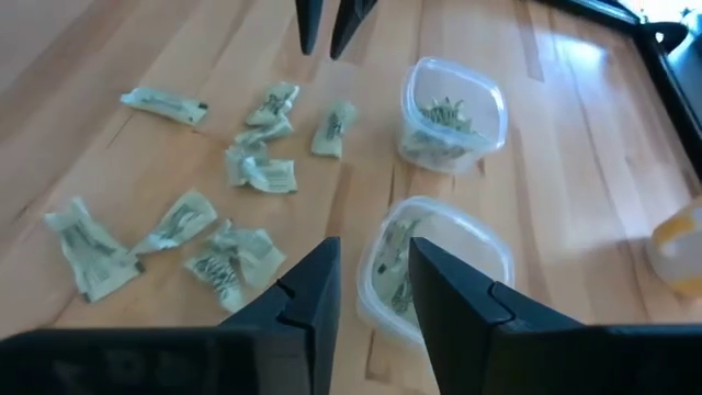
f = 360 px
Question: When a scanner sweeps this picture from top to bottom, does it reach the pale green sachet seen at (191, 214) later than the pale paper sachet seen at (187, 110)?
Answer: yes

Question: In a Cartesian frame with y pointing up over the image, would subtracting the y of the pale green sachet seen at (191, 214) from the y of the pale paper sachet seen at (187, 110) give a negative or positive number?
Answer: positive

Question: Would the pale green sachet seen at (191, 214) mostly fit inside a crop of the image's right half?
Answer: no

